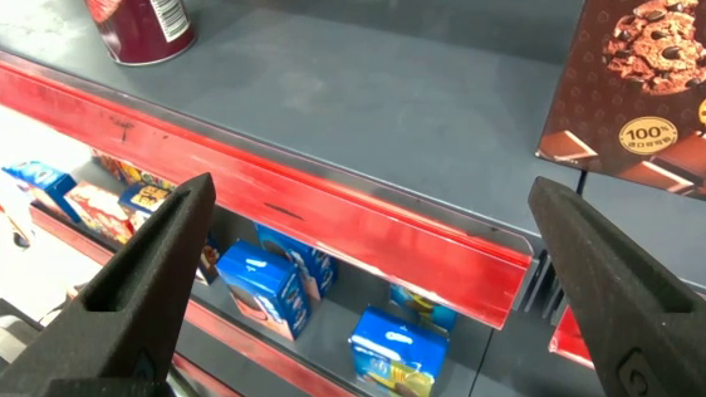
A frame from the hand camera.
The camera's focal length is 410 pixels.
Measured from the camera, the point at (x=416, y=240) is 20 cm away.
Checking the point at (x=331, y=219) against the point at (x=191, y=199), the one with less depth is the point at (x=191, y=199).
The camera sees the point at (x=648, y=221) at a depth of 18 cm.
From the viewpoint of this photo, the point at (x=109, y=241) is 69 cm away.
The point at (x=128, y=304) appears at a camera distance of 7 cm.
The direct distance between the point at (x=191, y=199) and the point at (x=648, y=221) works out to 19 cm.
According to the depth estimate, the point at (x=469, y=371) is 54 cm from the camera.
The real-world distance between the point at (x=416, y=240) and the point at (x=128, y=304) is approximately 15 cm.
